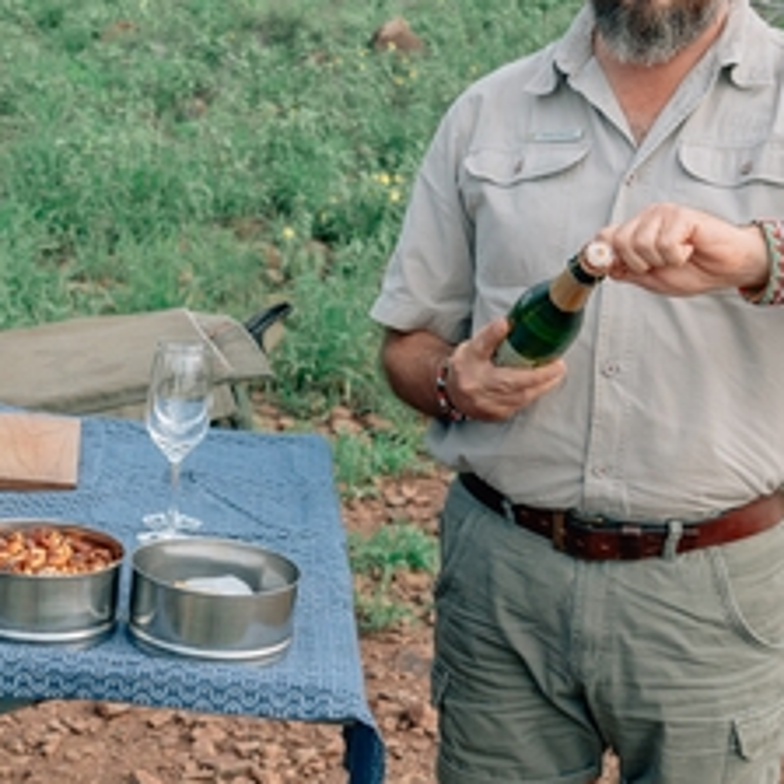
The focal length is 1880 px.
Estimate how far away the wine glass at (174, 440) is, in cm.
266.0
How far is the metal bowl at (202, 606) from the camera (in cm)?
221.5
